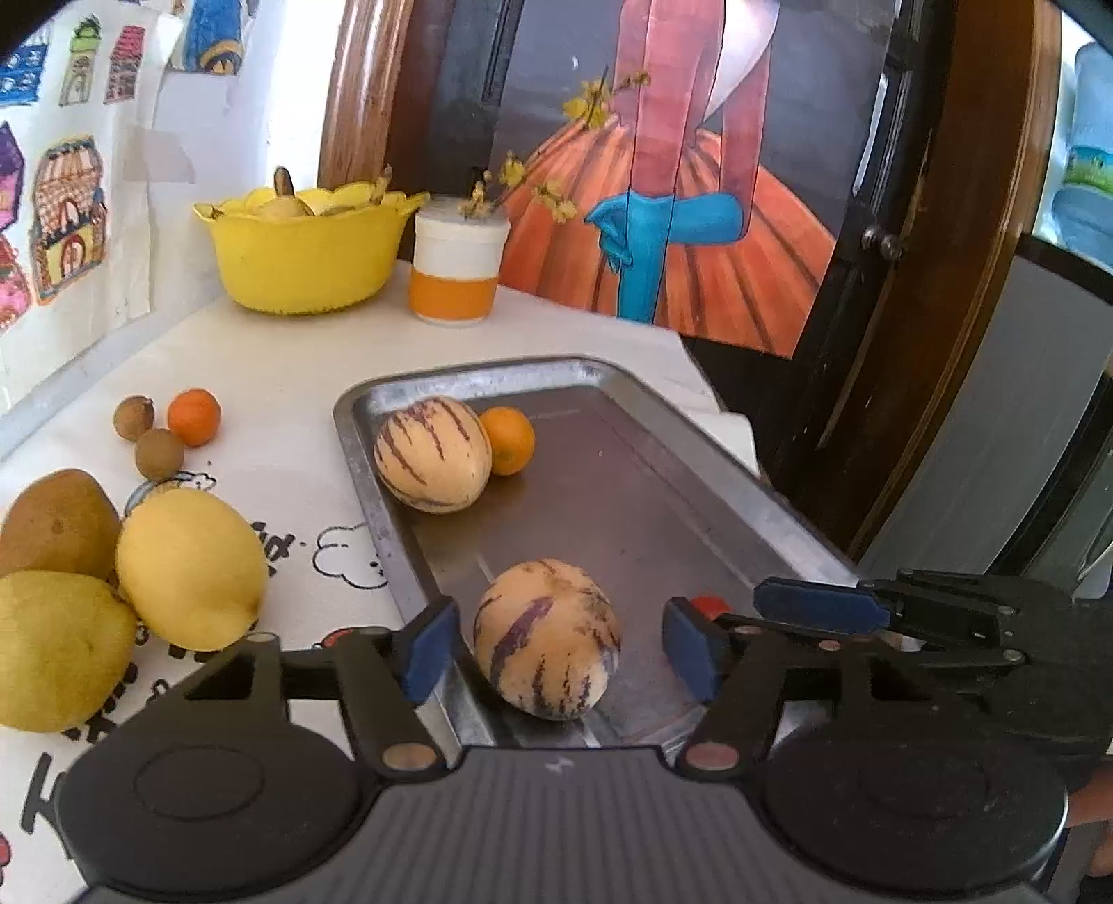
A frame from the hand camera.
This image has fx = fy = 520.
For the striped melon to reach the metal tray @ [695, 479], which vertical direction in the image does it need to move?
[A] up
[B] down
A
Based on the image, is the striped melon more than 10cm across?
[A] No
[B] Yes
A
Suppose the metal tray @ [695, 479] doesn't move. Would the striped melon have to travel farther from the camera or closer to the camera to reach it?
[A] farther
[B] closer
A
